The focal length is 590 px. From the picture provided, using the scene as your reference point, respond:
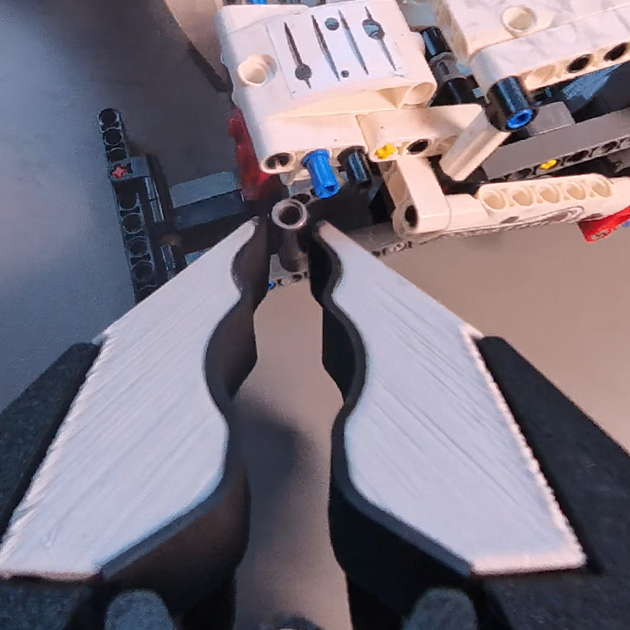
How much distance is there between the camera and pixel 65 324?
17.0 cm

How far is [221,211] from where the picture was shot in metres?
0.17

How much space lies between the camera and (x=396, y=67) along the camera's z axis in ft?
0.40

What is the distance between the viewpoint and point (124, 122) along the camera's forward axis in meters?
0.20

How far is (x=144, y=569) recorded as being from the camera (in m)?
0.07

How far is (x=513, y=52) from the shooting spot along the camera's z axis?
0.11 metres

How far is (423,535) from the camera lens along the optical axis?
69 mm

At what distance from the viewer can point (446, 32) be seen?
0.395 feet

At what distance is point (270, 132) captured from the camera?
120 millimetres
